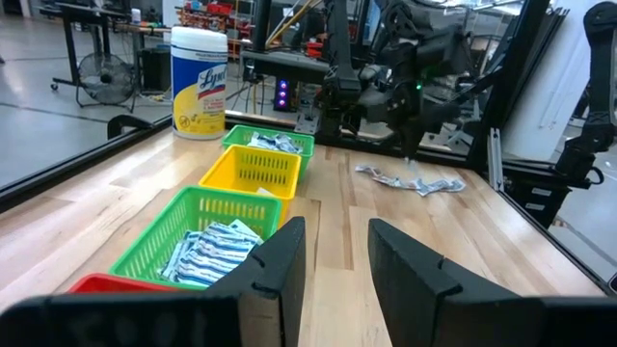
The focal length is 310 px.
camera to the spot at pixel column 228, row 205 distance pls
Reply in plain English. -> The spot at pixel column 228, row 205 sits about 35.3 cm away.
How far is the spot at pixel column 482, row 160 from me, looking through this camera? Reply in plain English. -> 73.0 cm.
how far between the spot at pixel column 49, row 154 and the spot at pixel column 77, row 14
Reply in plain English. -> About 170.6 cm, straight-line.
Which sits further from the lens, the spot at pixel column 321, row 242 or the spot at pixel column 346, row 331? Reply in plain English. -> The spot at pixel column 321, row 242 is farther.
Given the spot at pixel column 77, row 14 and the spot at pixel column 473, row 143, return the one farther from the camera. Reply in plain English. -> The spot at pixel column 77, row 14 is further.
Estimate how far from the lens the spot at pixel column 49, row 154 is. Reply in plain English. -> 195.1 cm from the camera.
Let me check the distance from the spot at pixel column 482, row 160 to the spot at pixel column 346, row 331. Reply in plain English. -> ~60.0 cm
